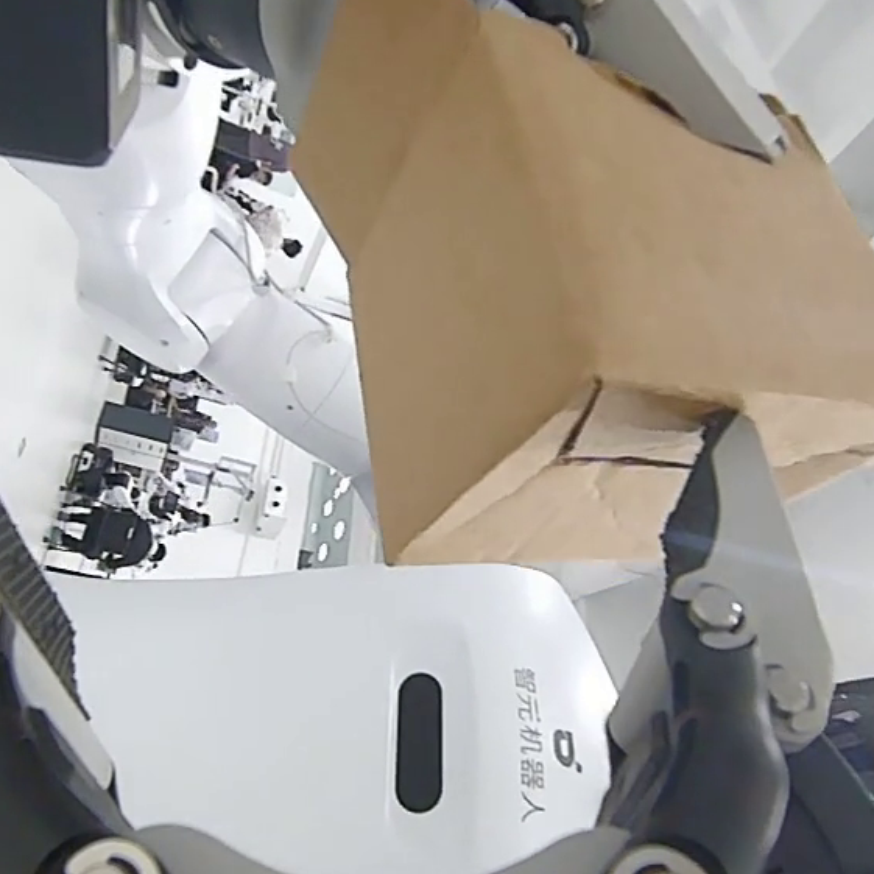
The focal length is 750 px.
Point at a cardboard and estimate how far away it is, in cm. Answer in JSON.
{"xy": [570, 273], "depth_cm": 11.0}
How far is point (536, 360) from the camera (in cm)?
11.2
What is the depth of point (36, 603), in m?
0.10
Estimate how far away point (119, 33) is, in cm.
11.0
